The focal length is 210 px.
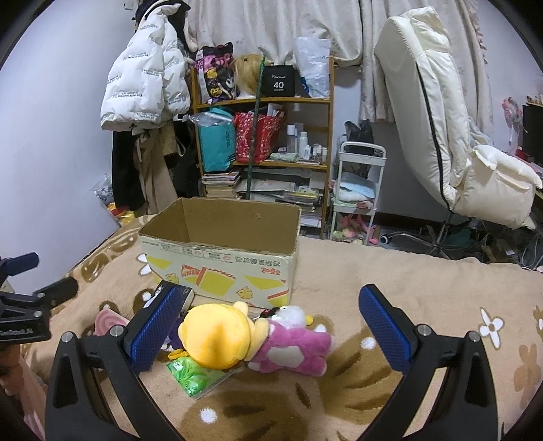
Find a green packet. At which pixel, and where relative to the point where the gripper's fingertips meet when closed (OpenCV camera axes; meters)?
(193, 371), offset (-0.091, 0.133, 0.056)

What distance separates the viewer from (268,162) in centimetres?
99.5

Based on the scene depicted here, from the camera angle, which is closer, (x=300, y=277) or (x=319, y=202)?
(x=300, y=277)

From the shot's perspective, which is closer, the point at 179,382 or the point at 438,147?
the point at 179,382

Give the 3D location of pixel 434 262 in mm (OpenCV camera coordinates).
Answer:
(376, 87, 367)

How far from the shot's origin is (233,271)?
271 millimetres

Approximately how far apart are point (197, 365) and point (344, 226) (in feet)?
3.341

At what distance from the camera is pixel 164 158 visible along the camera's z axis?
997 millimetres

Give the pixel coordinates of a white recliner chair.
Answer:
[447,135]

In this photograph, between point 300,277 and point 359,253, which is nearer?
point 300,277

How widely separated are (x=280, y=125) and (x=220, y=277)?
92.7 cm

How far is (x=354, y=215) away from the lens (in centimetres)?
119.4

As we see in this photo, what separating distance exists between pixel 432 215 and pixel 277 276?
142.2cm

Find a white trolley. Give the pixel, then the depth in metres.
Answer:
(359, 189), 0.864 metres

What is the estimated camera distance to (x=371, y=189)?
2.895 feet

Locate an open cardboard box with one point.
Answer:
(221, 257)

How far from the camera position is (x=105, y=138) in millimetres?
879

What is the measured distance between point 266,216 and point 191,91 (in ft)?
2.980

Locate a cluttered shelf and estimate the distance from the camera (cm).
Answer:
(261, 142), 94.7 cm

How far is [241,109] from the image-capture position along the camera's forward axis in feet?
3.005

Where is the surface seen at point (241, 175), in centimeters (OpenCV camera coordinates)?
(-16.3, -27.1, 110.9)

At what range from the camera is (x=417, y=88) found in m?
0.427
